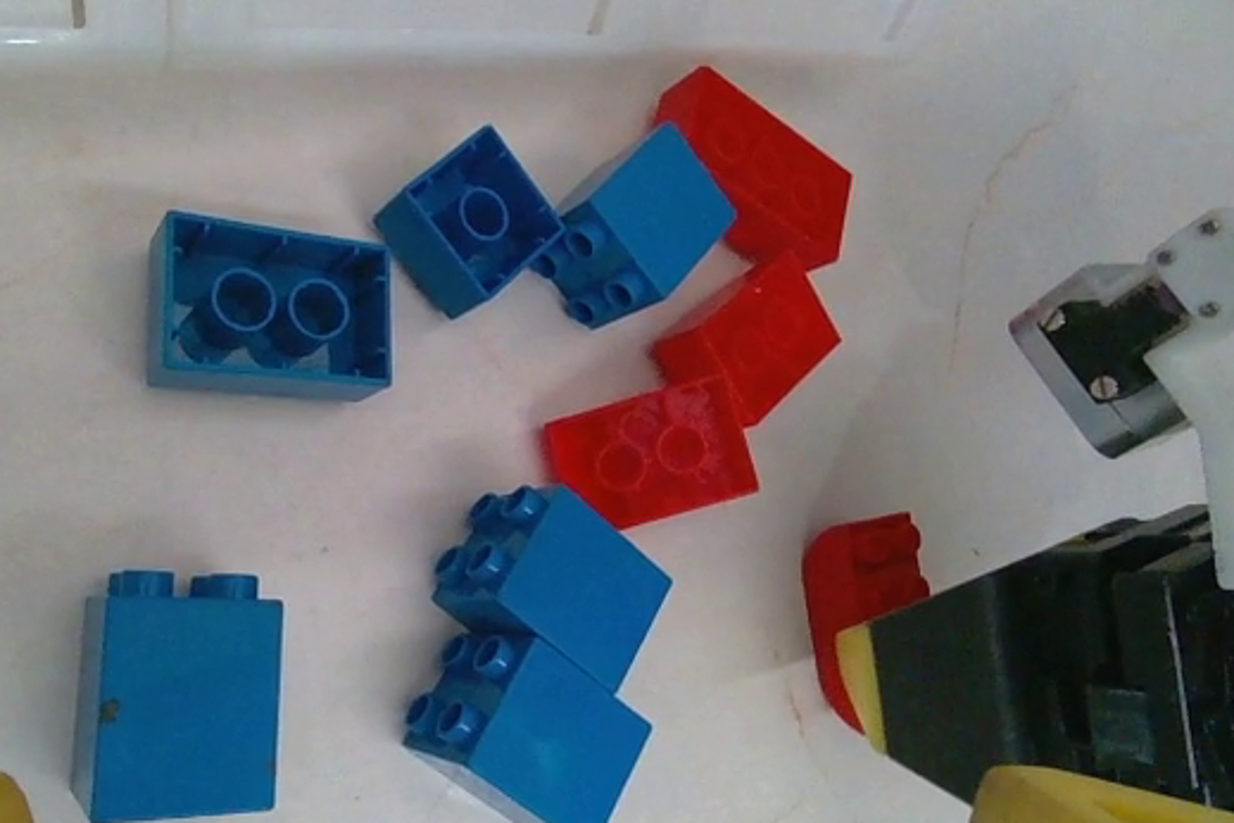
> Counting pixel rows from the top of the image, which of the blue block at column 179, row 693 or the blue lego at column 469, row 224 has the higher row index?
The blue block.
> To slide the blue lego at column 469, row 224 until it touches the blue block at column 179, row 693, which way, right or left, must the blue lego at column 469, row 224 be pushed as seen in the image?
Left.
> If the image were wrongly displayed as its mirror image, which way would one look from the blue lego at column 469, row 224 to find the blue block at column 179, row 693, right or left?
Right.
